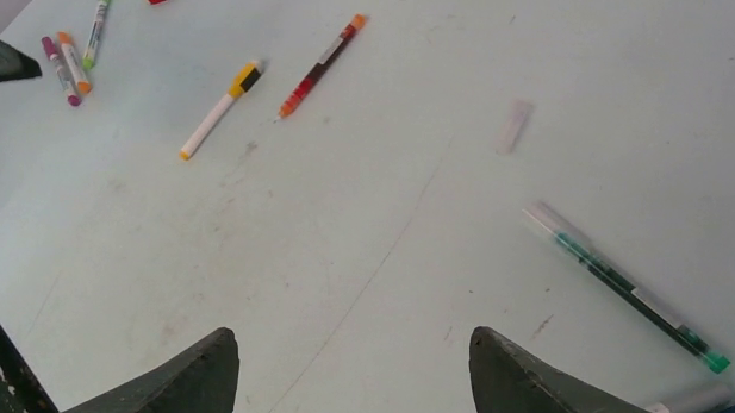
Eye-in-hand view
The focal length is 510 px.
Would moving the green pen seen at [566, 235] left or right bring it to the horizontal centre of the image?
Left.
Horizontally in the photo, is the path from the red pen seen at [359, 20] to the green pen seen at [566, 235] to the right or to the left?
Right.
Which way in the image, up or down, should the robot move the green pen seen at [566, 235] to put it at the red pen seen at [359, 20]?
Up.
